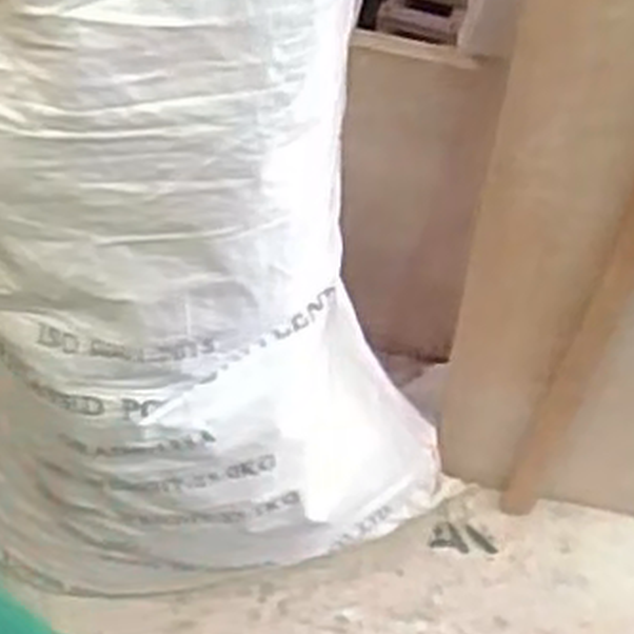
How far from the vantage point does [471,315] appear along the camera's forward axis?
3.640 ft

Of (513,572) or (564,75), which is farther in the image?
(513,572)

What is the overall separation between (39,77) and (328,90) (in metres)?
0.178

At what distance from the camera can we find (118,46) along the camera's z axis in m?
0.696

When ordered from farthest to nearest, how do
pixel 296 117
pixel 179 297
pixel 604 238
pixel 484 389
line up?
pixel 484 389 → pixel 604 238 → pixel 179 297 → pixel 296 117

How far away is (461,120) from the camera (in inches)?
40.32

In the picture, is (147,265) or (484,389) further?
(484,389)

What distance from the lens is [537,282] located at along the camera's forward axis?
1043mm

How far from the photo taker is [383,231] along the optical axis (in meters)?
1.165

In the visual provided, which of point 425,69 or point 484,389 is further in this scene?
point 484,389

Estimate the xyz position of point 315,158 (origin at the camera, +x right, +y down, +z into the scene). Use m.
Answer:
(-0.001, -0.105, 0.808)

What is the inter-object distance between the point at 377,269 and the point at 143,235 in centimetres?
44.2

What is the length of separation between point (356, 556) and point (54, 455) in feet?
1.296

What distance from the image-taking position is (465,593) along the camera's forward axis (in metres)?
1.263

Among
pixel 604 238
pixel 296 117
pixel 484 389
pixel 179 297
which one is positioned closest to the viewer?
pixel 296 117

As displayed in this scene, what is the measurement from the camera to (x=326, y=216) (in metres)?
0.887

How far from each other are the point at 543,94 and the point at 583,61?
0.043 metres

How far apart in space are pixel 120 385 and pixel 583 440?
50.9 cm

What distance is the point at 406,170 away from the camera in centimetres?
109.5

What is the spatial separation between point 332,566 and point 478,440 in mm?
199

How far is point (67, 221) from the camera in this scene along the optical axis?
2.622 ft

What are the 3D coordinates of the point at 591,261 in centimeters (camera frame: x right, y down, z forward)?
(22.5, -4.5, 100.0)

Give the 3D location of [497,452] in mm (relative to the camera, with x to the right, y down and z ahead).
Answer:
(182, 135, 1244)
